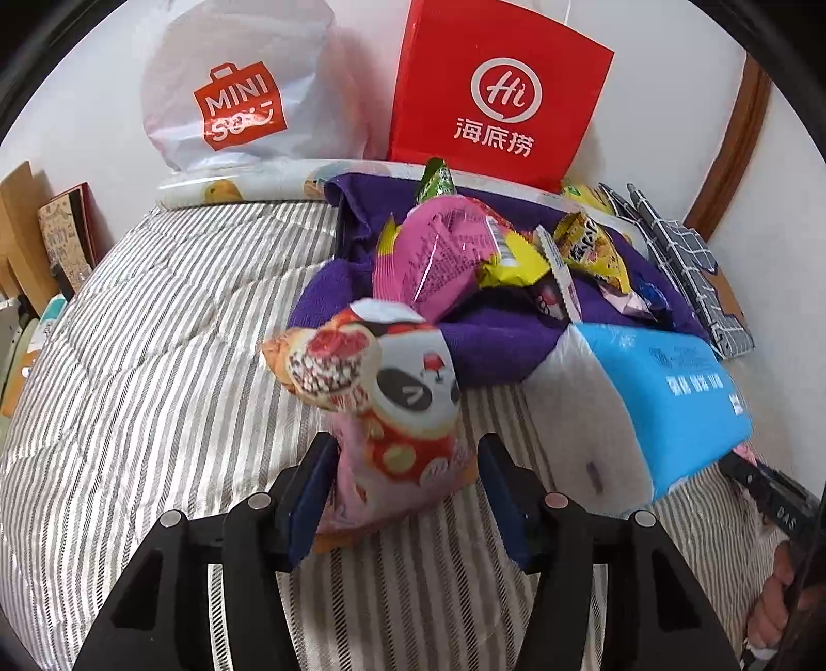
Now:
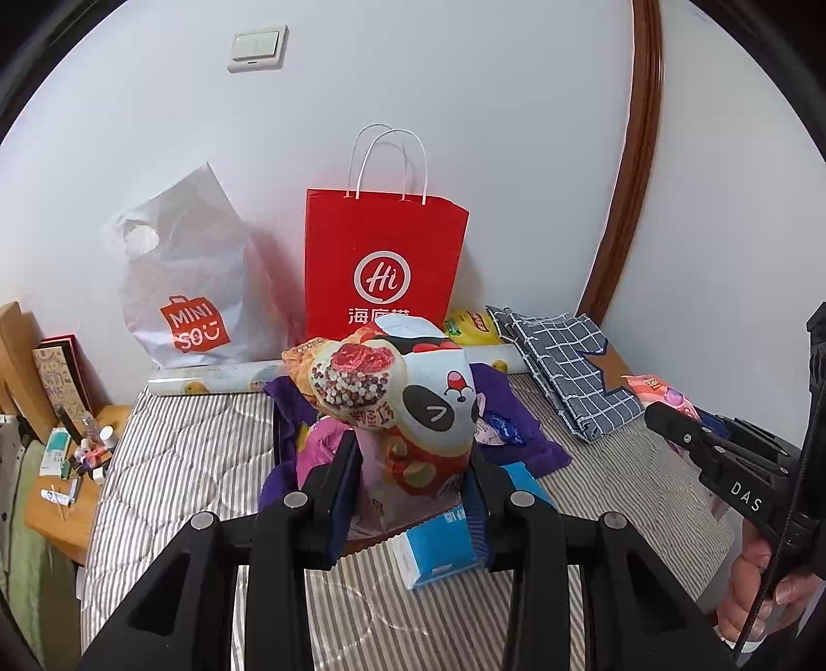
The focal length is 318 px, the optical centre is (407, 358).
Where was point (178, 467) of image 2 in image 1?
[164, 284]
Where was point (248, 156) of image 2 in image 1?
out of view
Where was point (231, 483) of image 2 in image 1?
[243, 305]
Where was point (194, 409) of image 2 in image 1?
[214, 217]
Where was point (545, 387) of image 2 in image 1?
[673, 281]
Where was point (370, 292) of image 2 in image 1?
[490, 103]
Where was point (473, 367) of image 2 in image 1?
[602, 228]
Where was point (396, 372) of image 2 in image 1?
moved
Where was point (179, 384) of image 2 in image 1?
[199, 187]
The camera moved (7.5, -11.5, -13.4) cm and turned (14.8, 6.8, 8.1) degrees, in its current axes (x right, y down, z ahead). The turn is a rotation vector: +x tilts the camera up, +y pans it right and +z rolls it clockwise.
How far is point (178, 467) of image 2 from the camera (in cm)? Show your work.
Match in image 1: (164, 284)
Lens distortion: too large to triangulate
Estimated depth ≈ 29.6 cm
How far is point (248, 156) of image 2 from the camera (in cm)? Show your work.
Match in image 1: out of view, so can't triangulate
Estimated depth ≈ 37.2 cm
